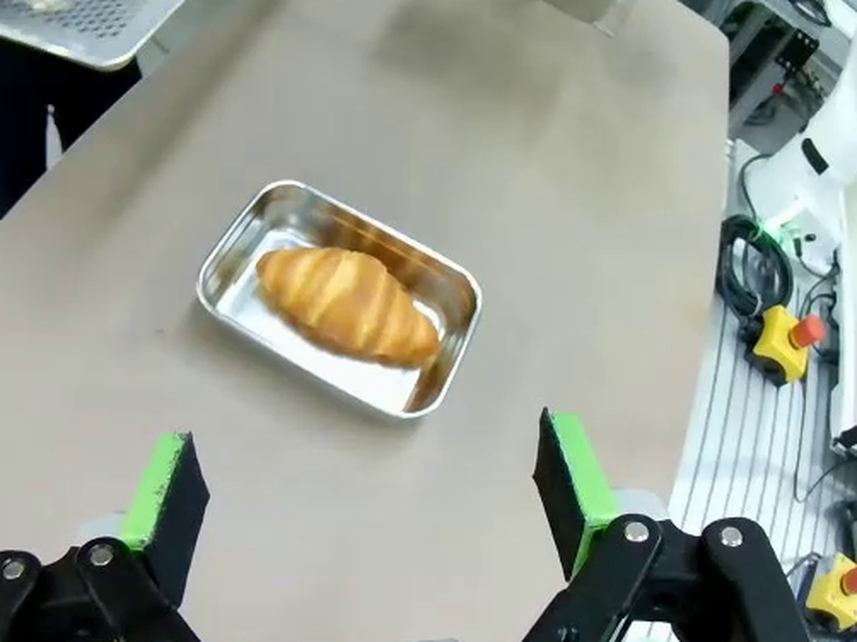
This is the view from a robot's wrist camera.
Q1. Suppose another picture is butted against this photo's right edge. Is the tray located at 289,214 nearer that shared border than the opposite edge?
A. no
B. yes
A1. A

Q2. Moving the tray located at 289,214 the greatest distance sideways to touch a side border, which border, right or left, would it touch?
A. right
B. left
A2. A

